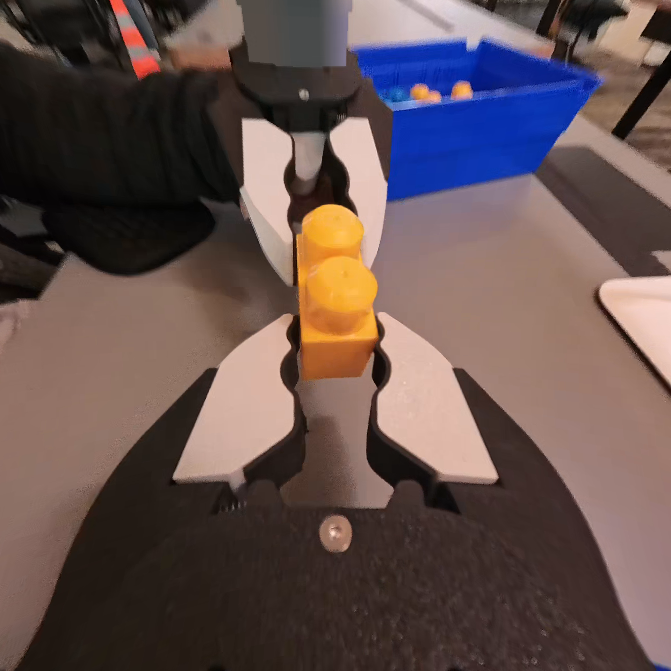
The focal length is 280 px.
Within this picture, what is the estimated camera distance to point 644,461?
0.600 feet

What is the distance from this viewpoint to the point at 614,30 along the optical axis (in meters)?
3.554

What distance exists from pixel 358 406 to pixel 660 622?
0.183 metres

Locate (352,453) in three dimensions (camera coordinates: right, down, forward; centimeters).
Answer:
(1.1, 7.6, 18.2)

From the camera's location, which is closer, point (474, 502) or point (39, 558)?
point (474, 502)

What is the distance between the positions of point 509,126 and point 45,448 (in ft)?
1.651

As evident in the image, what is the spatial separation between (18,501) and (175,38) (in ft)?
2.513

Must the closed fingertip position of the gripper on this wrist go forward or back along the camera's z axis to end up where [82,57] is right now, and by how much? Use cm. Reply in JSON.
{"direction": "forward", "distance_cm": 236.4}

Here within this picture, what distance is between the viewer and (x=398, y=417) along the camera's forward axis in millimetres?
76

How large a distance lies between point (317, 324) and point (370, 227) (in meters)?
0.075

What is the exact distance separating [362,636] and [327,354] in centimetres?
8.3

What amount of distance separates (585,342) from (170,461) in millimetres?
300

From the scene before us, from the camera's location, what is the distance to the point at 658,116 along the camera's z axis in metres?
2.469

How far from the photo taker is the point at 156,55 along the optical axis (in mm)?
1680

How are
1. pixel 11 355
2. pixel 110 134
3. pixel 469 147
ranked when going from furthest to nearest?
1. pixel 469 147
2. pixel 110 134
3. pixel 11 355

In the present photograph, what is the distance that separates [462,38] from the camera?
59.8 centimetres

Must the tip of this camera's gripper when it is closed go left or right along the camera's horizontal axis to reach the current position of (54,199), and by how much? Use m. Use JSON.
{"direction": "left", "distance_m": 0.290}

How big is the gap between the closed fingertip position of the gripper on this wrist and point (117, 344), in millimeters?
193

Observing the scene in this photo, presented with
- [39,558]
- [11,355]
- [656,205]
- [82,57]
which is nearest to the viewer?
[39,558]

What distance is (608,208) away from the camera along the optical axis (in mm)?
350

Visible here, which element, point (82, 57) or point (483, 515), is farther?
point (82, 57)

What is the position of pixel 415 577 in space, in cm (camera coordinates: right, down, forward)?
(1.3, 3.8, 4.4)

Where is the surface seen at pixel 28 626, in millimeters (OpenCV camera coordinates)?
(-147, 139, 135)

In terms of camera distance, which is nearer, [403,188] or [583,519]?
[583,519]

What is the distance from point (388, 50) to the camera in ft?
1.256

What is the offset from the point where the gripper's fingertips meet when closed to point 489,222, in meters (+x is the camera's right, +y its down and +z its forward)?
(0.180, -0.124, 0.184)

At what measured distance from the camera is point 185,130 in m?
0.236
